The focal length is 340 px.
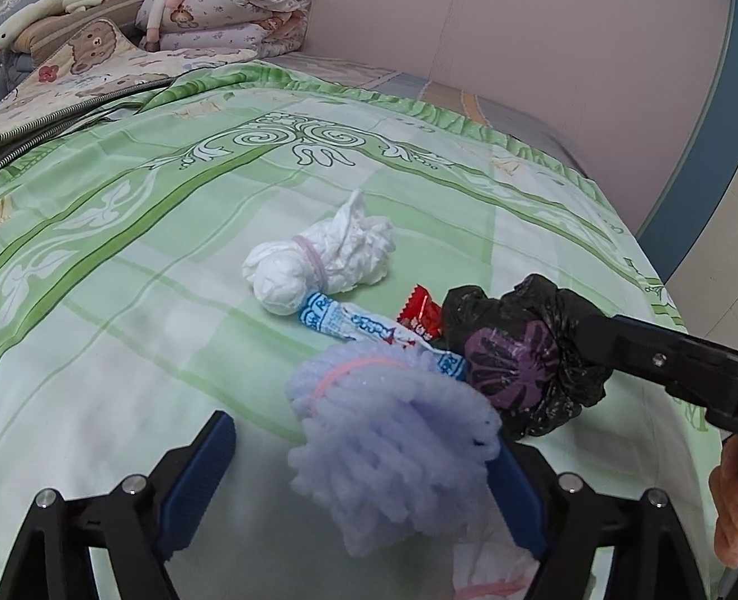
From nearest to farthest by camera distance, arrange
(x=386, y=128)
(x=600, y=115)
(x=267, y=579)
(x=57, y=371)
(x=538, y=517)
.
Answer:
1. (x=538, y=517)
2. (x=267, y=579)
3. (x=57, y=371)
4. (x=386, y=128)
5. (x=600, y=115)

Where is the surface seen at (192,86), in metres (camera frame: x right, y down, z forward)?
(-0.321, -0.406, 0.488)

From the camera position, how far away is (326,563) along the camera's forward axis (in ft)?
0.296

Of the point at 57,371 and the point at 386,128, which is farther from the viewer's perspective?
the point at 386,128

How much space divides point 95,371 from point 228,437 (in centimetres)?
7.7

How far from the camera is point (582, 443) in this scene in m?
0.145

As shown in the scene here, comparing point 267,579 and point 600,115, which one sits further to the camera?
point 600,115

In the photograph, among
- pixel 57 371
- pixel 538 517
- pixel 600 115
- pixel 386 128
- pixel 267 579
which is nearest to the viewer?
pixel 538 517

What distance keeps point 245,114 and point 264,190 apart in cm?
25.4

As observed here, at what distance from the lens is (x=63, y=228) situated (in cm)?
17.6

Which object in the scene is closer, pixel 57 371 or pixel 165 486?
pixel 165 486

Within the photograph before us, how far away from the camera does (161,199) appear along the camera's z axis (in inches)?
8.66

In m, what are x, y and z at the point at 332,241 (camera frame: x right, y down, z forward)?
(-0.017, -0.028, 0.164)

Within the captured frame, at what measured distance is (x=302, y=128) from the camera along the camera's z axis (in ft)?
1.248

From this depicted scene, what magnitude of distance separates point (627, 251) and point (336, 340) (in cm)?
47.3

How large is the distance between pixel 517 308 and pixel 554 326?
0.018m

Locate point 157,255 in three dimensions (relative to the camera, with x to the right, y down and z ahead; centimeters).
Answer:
(-12.7, -2.9, 17.8)

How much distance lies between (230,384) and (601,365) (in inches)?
6.04

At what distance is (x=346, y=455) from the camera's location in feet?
0.264

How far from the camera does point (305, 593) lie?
0.080 meters

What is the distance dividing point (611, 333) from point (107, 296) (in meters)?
0.240

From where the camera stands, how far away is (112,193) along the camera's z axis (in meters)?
0.217

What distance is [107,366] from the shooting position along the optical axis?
0.395 feet
